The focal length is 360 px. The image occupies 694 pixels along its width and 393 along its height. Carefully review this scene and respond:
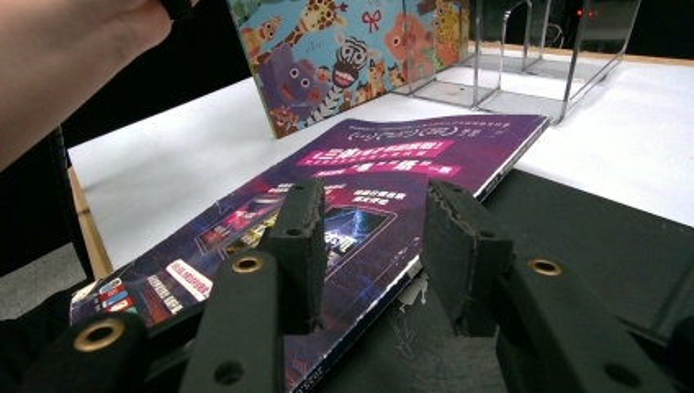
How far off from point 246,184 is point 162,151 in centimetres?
17.8

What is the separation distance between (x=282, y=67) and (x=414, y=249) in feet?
0.87

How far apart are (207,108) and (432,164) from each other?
38.8 centimetres

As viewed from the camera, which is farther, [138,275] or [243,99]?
[243,99]

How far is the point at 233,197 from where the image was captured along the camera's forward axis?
280 millimetres

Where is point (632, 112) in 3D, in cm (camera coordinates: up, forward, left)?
(7.1, 29.8, -24.2)

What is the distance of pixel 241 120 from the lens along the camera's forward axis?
435 millimetres

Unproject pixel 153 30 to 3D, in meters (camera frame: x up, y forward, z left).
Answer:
(0.126, 0.268, 0.147)

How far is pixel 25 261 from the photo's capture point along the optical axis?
122.9cm

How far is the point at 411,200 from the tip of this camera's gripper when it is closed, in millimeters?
76

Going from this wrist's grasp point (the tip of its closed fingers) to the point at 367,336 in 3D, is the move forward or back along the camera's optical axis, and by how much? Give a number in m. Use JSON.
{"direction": "forward", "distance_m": 0.025}

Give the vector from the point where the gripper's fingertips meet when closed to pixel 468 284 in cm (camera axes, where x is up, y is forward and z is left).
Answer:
(-1.2, -3.7, -1.7)

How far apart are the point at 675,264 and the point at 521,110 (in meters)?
0.22

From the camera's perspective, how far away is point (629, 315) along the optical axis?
0.412 feet

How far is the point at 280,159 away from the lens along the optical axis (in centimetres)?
34.1

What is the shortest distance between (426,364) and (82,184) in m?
0.40

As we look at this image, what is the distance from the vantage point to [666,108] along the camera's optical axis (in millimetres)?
292

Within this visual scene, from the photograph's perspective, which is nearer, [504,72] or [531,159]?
[531,159]

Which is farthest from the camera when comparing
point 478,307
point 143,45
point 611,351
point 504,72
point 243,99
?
point 243,99

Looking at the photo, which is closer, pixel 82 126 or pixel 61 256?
pixel 82 126

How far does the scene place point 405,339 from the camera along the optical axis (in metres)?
0.13

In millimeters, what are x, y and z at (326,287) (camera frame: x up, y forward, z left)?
(-38, 149, 8)

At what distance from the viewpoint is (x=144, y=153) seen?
1.345ft

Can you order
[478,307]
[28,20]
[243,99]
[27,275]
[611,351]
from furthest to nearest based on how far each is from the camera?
[27,275]
[243,99]
[28,20]
[478,307]
[611,351]

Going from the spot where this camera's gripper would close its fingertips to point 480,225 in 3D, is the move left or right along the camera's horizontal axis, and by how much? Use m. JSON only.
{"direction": "right", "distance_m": 0.020}

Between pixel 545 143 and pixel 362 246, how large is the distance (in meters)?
0.20

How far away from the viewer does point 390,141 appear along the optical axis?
0.875 ft
